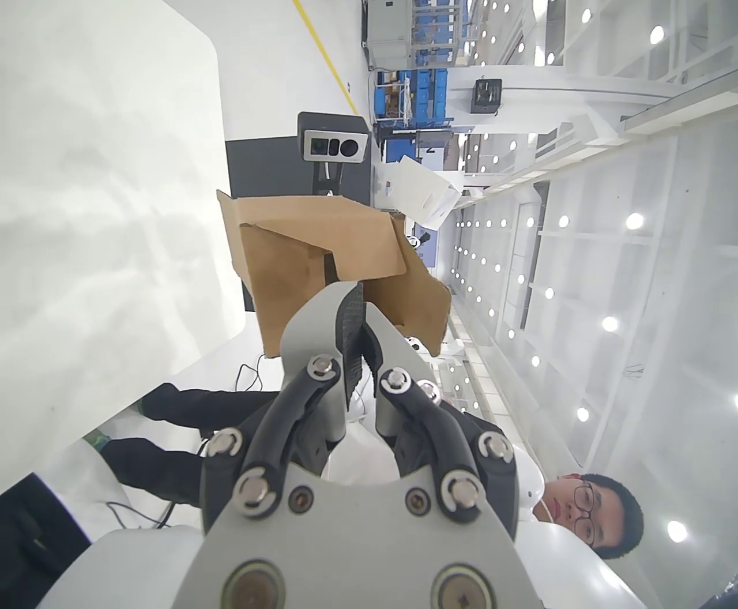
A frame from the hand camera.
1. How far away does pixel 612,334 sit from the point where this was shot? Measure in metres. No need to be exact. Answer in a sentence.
It's 3.8 m away.
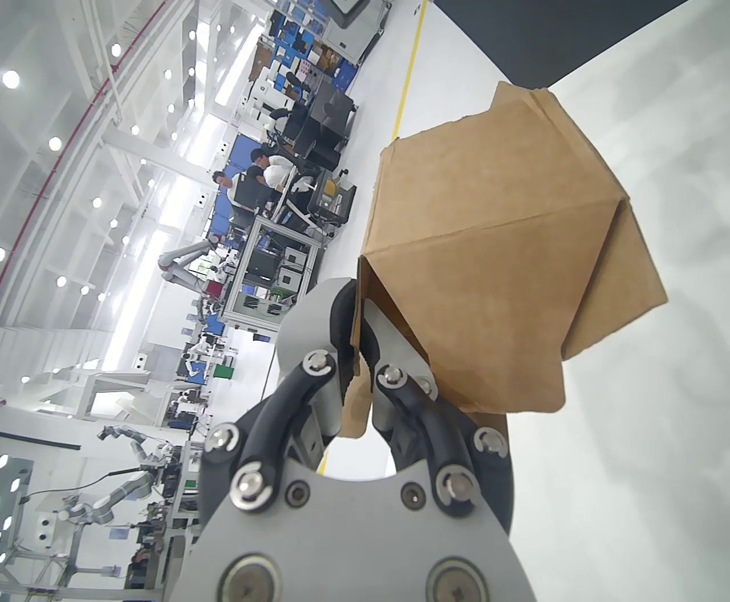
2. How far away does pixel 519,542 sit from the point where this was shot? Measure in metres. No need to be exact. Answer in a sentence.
It's 0.3 m away.
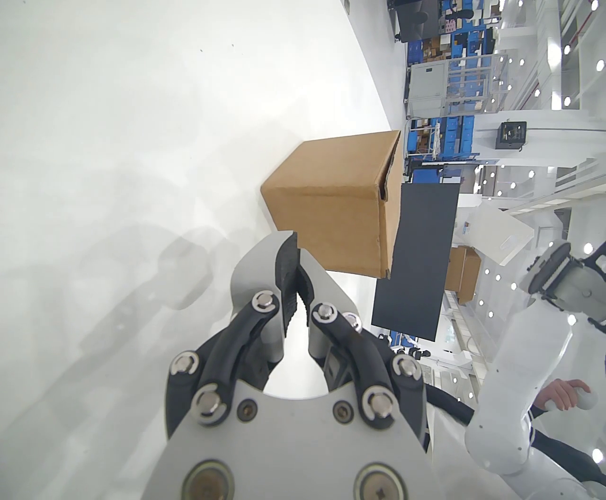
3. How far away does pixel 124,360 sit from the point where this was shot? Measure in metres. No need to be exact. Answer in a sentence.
It's 0.1 m away.
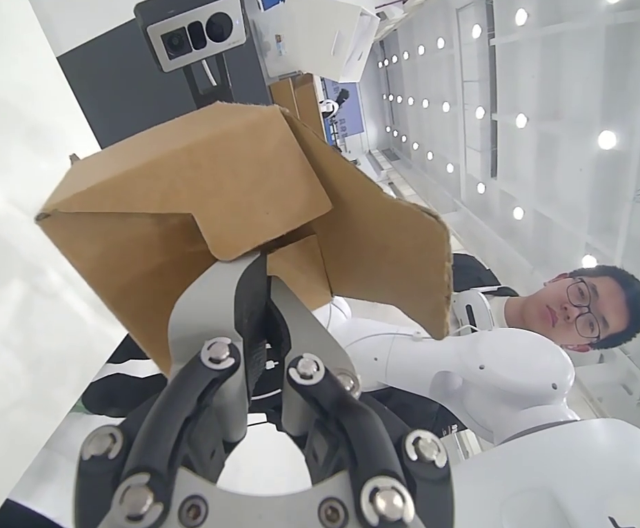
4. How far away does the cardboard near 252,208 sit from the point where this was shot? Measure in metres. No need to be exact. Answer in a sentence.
It's 0.1 m away.
